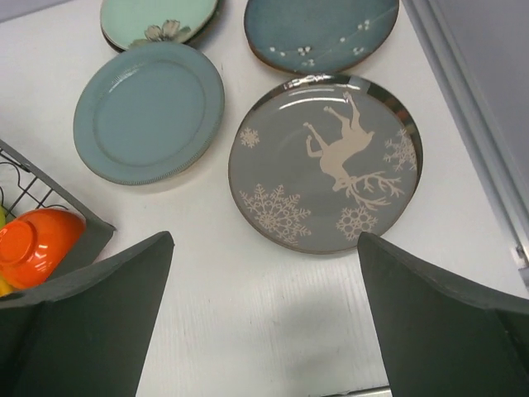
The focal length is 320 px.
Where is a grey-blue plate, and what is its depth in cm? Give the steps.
Location: (150, 111)
Endpoints: (74, 142), (222, 84)
Size in the image = √((222 − 74)² + (142 − 84)²) = 159 px
Actual size ≈ 22.1 cm
Depth = focal length × actual size / size in the image = 320 × 22.1 / 159 = 44.5 cm
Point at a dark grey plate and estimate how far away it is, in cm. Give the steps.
Location: (326, 157)
Endpoints: (229, 164), (421, 164)
Size in the image = 421 − 229 = 192 px
Actual size ≈ 21.8 cm
Depth = focal length × actual size / size in the image = 320 × 21.8 / 192 = 36.3 cm
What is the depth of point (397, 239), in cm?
37.2
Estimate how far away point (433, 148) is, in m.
0.396
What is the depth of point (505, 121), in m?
0.409
